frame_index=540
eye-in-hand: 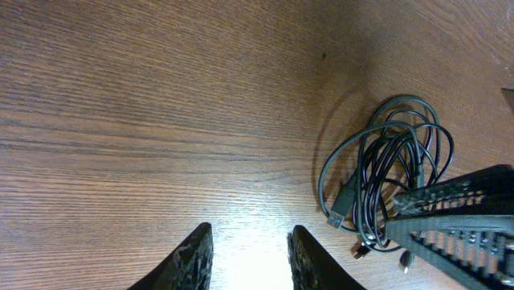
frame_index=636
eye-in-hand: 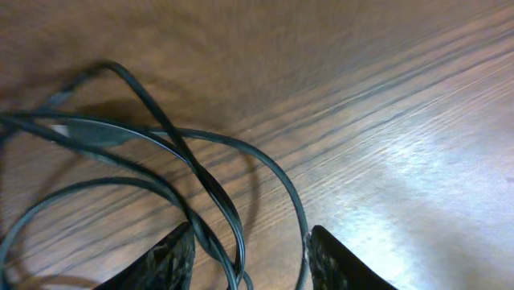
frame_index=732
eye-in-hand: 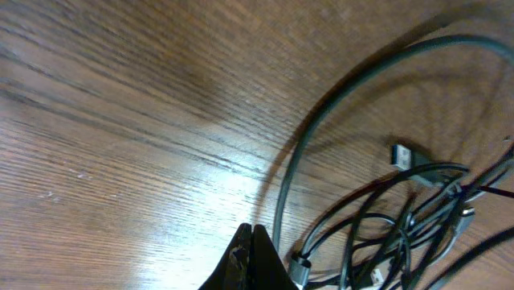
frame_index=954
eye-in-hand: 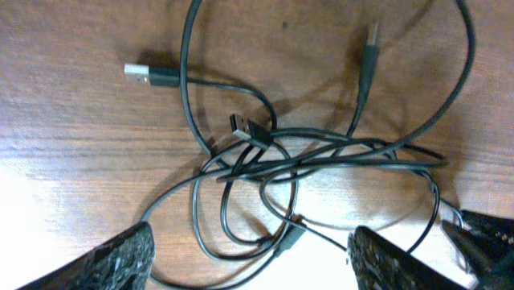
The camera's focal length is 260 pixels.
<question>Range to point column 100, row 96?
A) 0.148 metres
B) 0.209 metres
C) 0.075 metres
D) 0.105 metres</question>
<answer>A) 0.148 metres</answer>
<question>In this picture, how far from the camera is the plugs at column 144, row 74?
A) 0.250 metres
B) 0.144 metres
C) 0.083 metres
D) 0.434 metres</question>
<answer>B) 0.144 metres</answer>
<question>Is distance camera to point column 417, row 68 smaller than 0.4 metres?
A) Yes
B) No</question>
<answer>A) Yes</answer>
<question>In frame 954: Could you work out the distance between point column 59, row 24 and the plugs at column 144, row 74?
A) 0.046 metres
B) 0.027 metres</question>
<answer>A) 0.046 metres</answer>
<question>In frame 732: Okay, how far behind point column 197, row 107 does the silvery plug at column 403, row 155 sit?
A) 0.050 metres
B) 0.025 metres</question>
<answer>A) 0.050 metres</answer>
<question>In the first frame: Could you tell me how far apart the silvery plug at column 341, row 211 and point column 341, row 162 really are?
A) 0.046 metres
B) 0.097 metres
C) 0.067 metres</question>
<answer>A) 0.046 metres</answer>
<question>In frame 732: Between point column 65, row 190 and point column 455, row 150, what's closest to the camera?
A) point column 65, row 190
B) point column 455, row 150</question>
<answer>A) point column 65, row 190</answer>
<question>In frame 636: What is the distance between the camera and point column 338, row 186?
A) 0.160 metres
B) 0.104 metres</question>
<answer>A) 0.160 metres</answer>
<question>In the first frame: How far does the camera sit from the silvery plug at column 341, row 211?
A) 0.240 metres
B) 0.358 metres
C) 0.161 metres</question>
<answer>A) 0.240 metres</answer>
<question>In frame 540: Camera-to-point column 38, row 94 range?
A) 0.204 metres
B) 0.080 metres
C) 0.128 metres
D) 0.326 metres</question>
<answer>C) 0.128 metres</answer>
